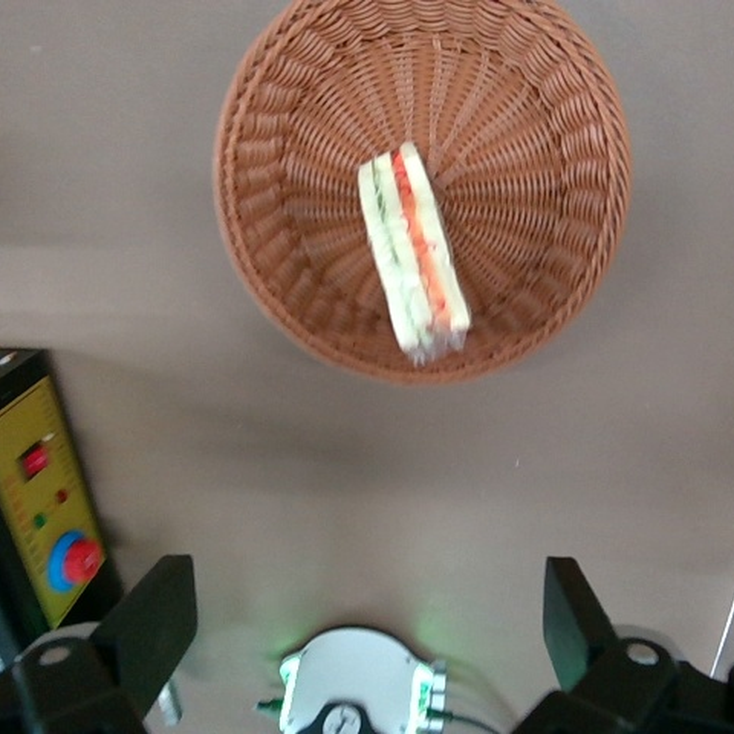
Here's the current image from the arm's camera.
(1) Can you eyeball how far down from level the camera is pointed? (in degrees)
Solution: 62 deg
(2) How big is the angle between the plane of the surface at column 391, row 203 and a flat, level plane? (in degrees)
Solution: 52 deg
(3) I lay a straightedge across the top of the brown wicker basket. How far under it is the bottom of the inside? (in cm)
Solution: 4.4 cm
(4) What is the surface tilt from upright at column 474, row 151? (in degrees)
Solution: 86 deg
